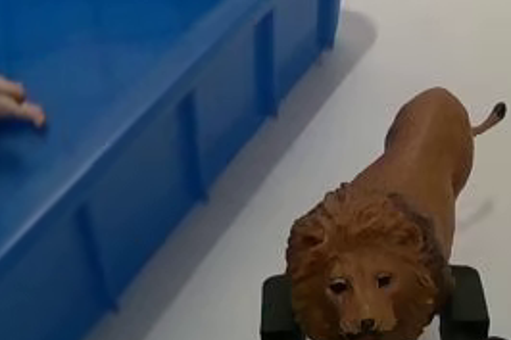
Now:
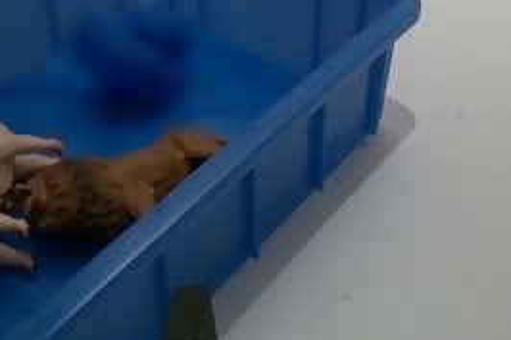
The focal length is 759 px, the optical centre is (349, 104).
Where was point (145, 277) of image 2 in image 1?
[66, 235]
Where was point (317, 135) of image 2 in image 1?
[266, 51]
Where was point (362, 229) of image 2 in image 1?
[328, 157]
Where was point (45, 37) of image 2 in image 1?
out of view
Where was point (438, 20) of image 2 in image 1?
out of view
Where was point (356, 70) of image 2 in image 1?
out of view
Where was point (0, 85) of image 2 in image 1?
out of view
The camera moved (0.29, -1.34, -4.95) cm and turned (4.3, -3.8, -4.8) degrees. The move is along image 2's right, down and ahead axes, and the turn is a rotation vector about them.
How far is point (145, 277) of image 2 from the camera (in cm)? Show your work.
Same point in image 1: (66, 235)
Lens distortion: small
Without the rotation = (66, 235) rotated by (-4.3, 3.8, 4.8) degrees = (106, 269)
Shift in x = 106 - 145 = -39 px
Pixels from centre = 106 - 349 = -243 px
Depth = (focal length · move right - pixels from centre · move ahead) / shift = (759 · 0.29 - (-243) · (-4.95)) / (-39) = (220.11 - 1202.85) / (-39) = -982.74 / (-39) = 25.2 cm
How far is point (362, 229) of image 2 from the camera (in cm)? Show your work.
Same point in image 1: (328, 157)
Lens distortion: small
Without the rotation = (328, 157) rotated by (-4.3, 3.8, 4.8) degrees = (372, 215)
Shift in y = 215 - 229 = -14 px
Pixels from centre = 215 - 104 = 111 px
Depth = (focal length · move down - pixels from centre · move ahead) / shift = (759 · (-1.34) - 111 · (-4.95)) / (-14) = (-1017.06 - (-549.45)) / (-14) = -467.61 / (-14) = 33.4 cm
